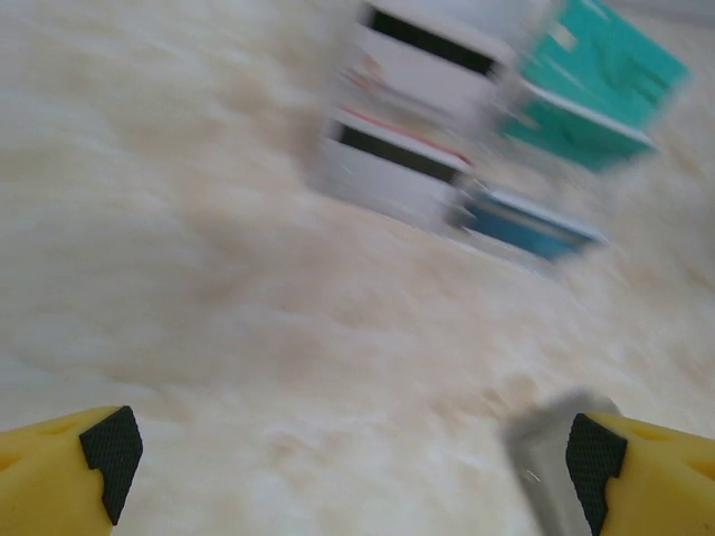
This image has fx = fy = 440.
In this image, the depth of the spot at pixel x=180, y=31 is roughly 327 millimeters.
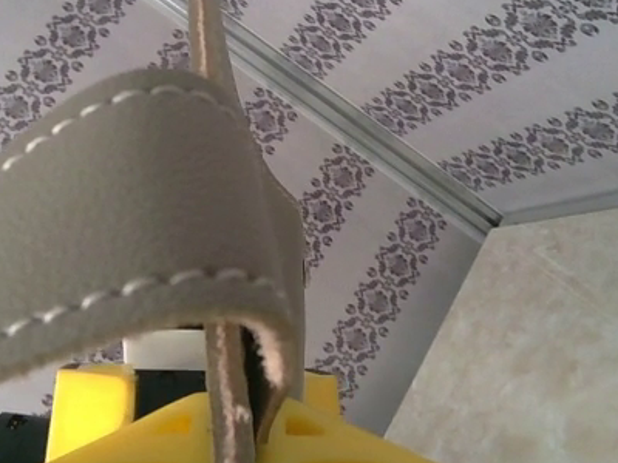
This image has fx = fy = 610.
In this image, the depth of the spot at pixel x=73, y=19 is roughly 753 millimeters.
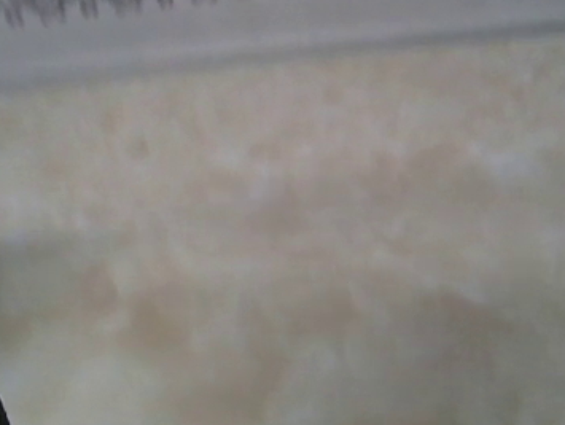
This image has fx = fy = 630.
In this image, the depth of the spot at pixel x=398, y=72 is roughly 429 millimeters.
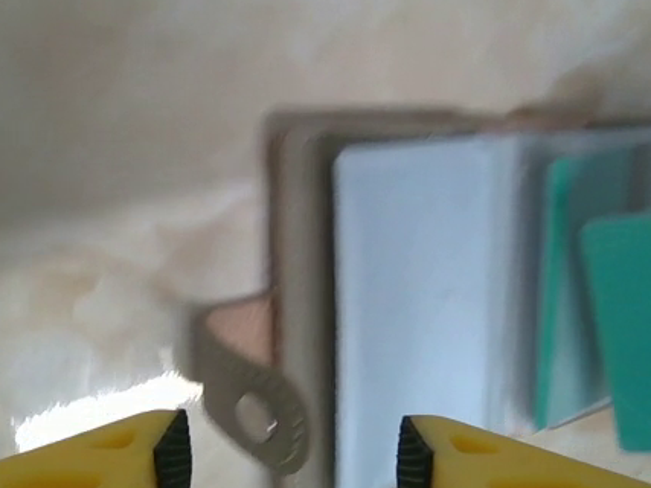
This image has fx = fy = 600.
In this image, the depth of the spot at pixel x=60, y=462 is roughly 71 millimeters.
